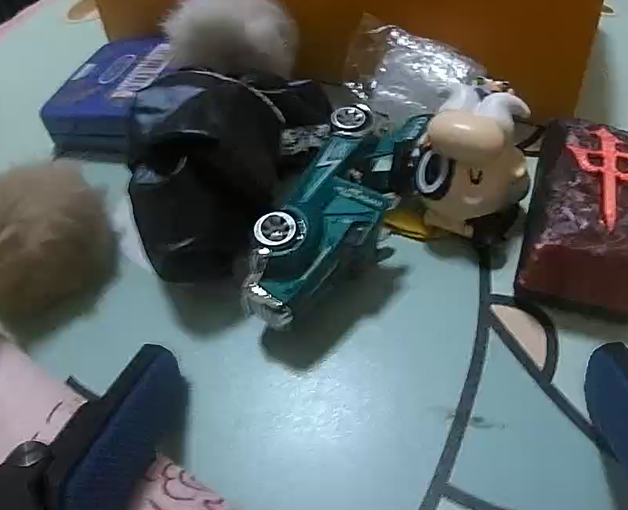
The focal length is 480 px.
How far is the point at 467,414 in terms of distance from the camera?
11.9cm

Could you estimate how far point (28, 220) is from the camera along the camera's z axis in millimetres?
130

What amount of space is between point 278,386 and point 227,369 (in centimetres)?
1.6

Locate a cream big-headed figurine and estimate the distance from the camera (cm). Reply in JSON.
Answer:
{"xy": [473, 169], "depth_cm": 13.1}

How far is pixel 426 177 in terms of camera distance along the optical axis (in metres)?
0.139

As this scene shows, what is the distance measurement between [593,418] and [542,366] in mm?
23

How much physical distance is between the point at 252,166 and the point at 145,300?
2.22 inches

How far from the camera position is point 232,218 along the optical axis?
14.0 centimetres

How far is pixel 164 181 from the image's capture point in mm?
131

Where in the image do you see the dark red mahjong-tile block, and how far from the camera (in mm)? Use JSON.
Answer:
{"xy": [599, 212], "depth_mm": 114}

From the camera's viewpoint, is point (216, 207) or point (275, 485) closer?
point (275, 485)

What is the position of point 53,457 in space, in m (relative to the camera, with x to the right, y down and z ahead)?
(-0.049, 0.038, 0.075)

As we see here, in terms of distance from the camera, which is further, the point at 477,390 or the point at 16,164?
the point at 16,164

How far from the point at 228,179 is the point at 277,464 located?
3.11 inches

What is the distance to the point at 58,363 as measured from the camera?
138mm

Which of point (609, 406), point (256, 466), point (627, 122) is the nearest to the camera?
point (609, 406)

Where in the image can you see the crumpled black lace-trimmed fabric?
(203,181)

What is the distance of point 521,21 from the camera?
0.492 feet

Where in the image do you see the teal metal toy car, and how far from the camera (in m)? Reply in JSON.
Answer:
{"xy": [328, 212], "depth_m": 0.132}

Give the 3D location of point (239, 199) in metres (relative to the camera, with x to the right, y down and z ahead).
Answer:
(-0.022, -0.016, 0.142)

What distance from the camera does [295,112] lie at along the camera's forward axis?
16.2cm
